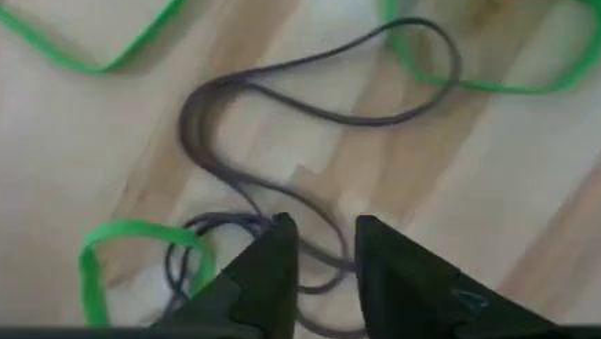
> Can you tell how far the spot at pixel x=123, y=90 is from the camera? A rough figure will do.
13 centimetres
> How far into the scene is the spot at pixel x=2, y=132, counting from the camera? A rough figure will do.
13 centimetres
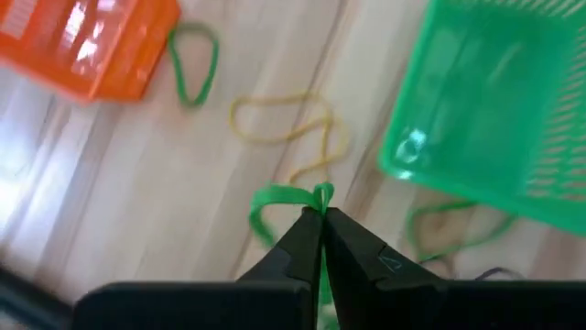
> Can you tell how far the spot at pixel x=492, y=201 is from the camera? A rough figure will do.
15 centimetres
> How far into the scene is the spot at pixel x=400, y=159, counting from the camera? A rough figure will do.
21 centimetres
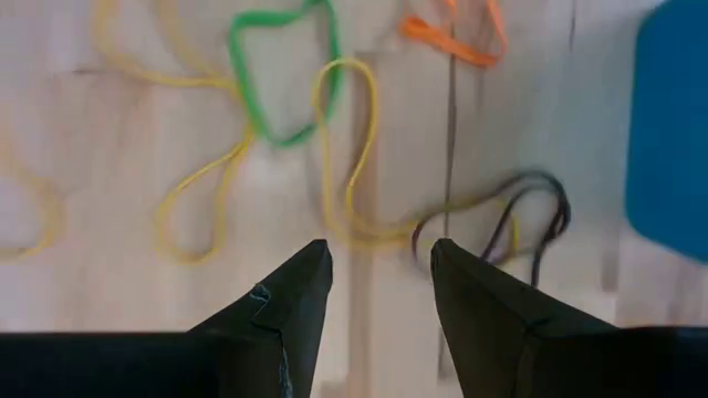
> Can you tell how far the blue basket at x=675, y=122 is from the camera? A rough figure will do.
14 centimetres
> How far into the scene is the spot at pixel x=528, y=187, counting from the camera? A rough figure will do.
17 centimetres
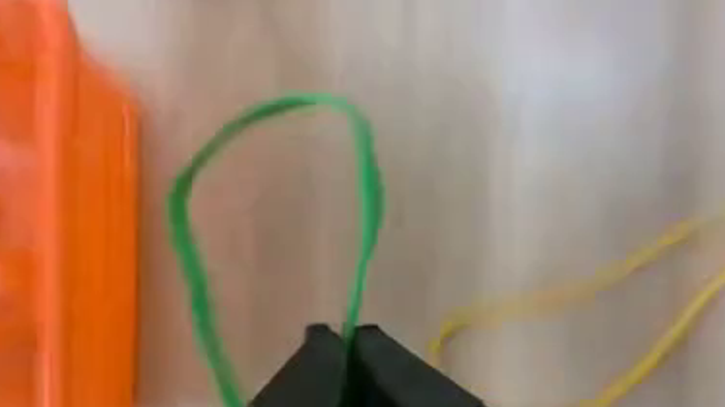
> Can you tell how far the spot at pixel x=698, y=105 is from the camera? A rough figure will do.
14 centimetres
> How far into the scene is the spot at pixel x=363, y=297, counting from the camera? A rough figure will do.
15 centimetres
